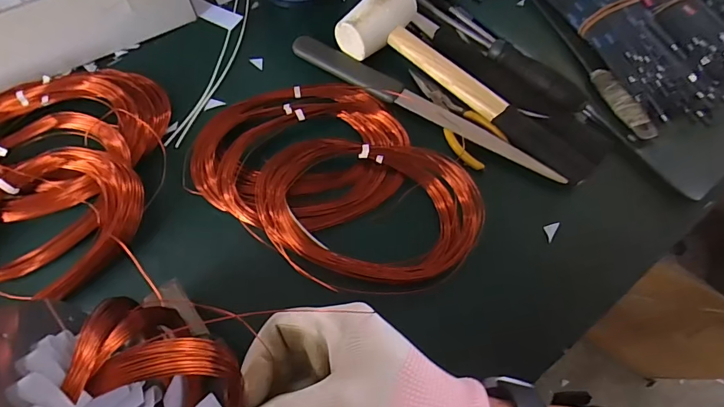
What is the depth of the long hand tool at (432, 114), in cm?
38.4
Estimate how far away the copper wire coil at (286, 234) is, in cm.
33.3
